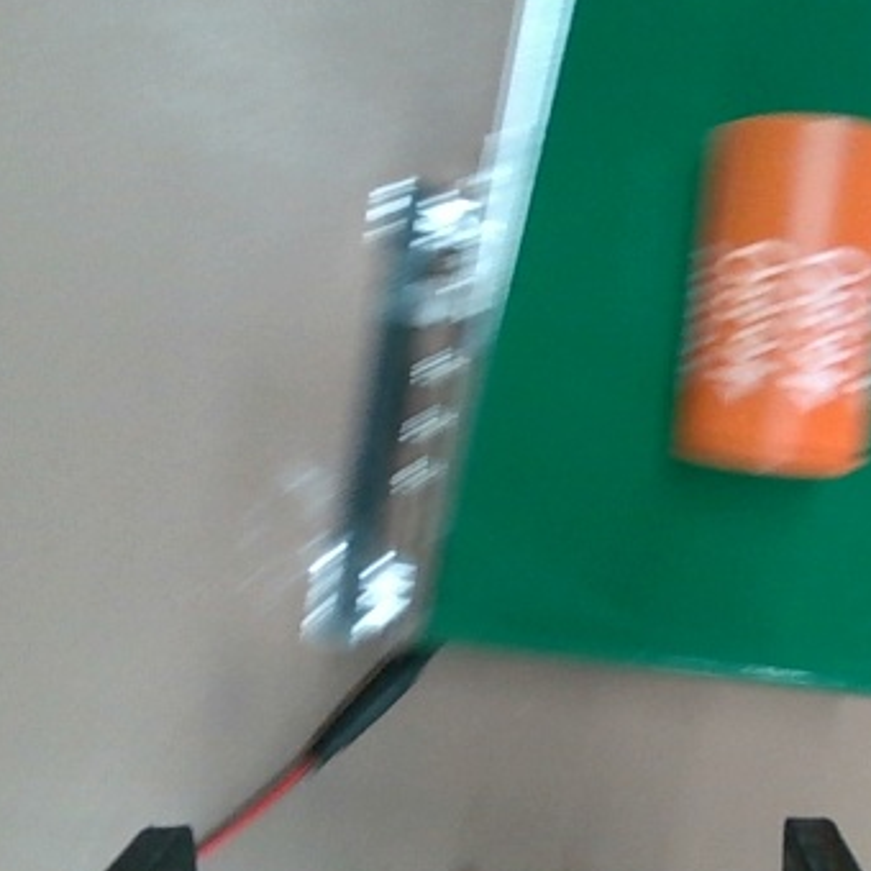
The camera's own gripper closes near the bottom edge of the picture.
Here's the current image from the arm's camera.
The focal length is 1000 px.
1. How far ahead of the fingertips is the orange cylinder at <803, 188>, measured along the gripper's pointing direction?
86 millimeters.
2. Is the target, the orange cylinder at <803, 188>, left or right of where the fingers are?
Right.
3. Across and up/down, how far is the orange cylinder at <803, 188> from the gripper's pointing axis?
69 millimeters right, 123 millimeters up.
